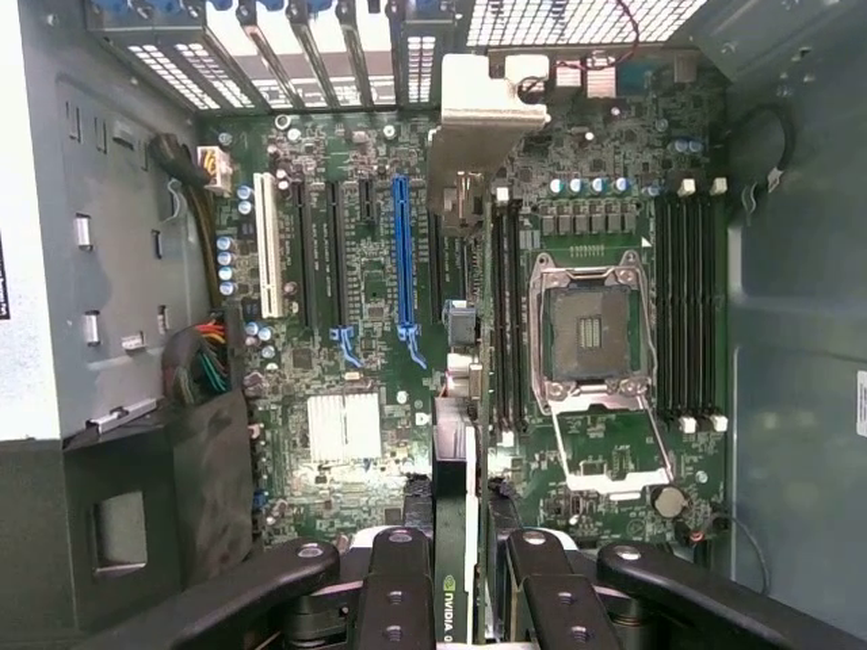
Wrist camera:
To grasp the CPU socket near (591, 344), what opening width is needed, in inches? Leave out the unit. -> 3.0
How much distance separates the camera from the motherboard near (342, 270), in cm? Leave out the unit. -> 33.2
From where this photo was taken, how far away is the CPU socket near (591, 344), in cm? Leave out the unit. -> 34.0
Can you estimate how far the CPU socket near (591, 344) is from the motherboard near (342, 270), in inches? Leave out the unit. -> 6.5
